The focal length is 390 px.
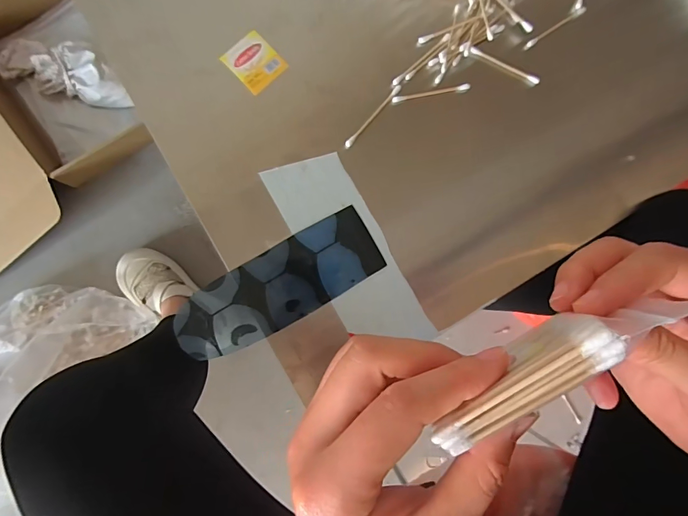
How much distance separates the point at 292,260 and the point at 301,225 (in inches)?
1.20

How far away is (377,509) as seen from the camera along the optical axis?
137 mm

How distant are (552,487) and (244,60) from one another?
47.0 centimetres

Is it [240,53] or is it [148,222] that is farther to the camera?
[148,222]

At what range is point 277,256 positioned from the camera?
1.047 ft

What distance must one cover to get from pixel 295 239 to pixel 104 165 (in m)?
0.583

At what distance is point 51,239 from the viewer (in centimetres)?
67.2

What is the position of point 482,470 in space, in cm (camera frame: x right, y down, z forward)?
(5.2, 7.9, 14.4)

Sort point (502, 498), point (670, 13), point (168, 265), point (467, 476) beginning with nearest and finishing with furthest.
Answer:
1. point (467, 476)
2. point (502, 498)
3. point (670, 13)
4. point (168, 265)

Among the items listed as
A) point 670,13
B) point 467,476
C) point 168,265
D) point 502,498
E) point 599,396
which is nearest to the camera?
point 467,476

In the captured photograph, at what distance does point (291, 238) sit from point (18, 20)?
809 mm

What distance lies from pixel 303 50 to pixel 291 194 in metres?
0.128

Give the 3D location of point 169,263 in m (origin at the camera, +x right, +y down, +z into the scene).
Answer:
(-0.327, 0.010, 0.720)

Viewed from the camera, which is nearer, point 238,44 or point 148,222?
point 238,44

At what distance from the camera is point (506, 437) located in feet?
0.480

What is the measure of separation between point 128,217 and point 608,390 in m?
0.768

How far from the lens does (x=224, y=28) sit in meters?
0.324

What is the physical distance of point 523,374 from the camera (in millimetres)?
138

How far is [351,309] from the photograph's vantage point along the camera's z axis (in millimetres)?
320

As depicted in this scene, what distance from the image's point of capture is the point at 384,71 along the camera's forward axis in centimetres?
33.9

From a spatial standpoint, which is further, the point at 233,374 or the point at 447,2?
the point at 233,374

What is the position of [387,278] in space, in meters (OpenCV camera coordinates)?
(0.036, 0.017, 0.323)

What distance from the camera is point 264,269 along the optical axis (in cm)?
31.6
